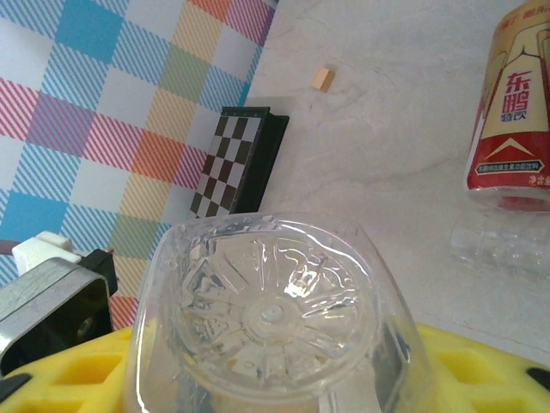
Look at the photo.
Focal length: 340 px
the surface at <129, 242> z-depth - 69 cm
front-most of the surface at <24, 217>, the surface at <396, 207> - the surface at <396, 207>
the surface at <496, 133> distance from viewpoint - 23 cm
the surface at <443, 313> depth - 29 cm
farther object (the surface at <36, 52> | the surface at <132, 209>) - the surface at <132, 209>
